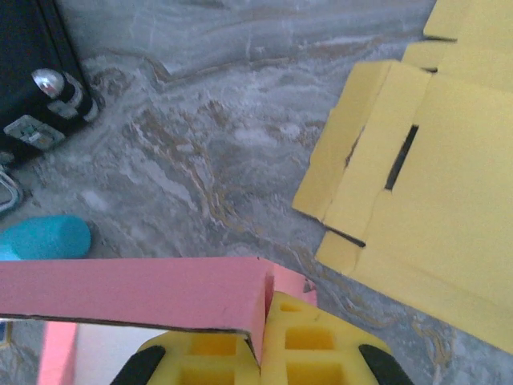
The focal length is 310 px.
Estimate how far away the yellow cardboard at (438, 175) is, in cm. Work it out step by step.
True size ≈ 15.9 cm
Opposite edges: (413, 306), (458, 79)
Size in pixels = √((458 - 413)² + (306 - 79)²) = 231 px
Depth = focal length · true size / size in pixels = 310 · 15.9 / 231 = 21.3 cm
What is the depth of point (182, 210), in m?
0.264
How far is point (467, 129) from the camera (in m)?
0.209
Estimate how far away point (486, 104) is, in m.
0.208
